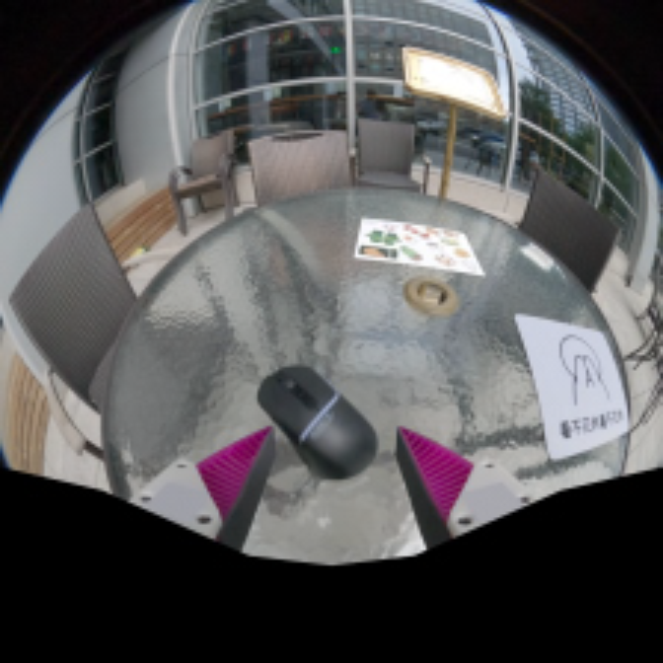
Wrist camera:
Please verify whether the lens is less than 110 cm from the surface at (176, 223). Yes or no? No.
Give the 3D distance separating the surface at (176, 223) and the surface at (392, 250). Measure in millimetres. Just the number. 3044
